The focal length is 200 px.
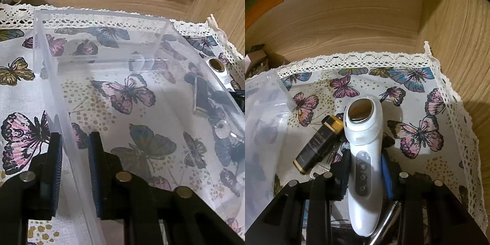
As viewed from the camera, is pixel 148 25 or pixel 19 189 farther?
pixel 148 25

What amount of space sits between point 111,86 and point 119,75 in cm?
2.2

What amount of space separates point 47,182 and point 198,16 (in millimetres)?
500

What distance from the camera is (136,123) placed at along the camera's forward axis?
0.209 m

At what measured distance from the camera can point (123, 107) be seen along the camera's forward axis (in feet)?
0.706

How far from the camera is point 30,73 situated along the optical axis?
0.641 ft

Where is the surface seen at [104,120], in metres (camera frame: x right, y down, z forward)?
(-0.018, -0.002, 0.197)

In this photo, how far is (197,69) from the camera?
0.649ft

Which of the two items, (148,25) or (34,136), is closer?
(34,136)

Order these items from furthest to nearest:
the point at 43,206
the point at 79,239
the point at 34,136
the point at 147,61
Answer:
the point at 147,61
the point at 34,136
the point at 79,239
the point at 43,206

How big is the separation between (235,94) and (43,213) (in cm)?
25.5

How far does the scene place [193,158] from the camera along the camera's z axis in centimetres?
21.3

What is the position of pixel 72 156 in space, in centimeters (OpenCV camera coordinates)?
(-2.5, 1.8, 10.0)

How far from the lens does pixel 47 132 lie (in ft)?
0.548

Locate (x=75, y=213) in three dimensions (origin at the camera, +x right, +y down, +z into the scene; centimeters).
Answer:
(-3.2, 7.1, 13.9)

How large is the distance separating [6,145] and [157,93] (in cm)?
18.3

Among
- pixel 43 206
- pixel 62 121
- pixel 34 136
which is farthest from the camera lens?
pixel 34 136

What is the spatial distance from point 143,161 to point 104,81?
0.102 metres

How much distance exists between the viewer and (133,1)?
0.370m

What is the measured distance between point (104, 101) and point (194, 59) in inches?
4.25

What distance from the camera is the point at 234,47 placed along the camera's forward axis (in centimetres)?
35.5

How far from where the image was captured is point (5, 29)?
0.663 ft

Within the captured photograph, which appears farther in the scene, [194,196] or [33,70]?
[33,70]
